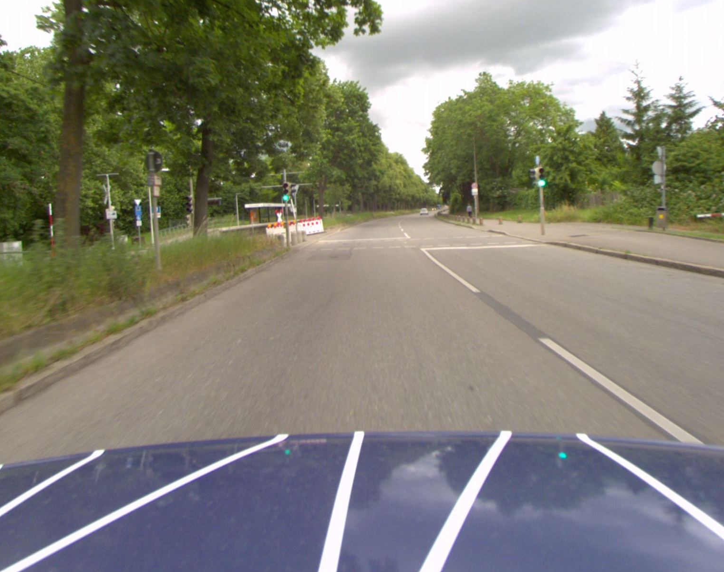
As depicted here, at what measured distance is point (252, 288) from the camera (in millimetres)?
10203

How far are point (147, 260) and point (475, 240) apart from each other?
55.1 feet

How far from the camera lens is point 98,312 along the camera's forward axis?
585 cm

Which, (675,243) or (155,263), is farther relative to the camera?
(675,243)

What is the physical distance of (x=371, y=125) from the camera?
142 feet

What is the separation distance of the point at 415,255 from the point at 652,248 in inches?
298

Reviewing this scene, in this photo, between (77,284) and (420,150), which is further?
(420,150)

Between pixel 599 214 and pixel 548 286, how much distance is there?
2117cm

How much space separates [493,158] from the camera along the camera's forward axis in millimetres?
50898

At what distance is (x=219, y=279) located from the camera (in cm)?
999

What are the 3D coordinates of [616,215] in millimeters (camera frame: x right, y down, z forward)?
(14908, -4129, 25080)

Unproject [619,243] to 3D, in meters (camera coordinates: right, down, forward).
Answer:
(9.23, -1.57, 15.54)

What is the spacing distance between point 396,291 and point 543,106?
44429 millimetres

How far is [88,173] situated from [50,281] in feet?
133

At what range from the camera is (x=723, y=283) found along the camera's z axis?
868cm

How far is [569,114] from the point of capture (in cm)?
4490

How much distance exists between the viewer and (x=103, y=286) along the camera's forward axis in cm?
634

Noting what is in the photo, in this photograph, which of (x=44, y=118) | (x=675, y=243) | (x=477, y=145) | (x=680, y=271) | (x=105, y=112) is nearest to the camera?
(x=680, y=271)

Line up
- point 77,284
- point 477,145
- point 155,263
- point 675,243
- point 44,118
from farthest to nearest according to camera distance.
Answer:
point 477,145 → point 44,118 → point 675,243 → point 155,263 → point 77,284

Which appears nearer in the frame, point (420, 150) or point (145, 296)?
point (145, 296)

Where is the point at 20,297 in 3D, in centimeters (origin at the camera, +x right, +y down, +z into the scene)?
(-420, 12, 541)

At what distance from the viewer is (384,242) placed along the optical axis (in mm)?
23623

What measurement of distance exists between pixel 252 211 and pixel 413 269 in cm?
4967
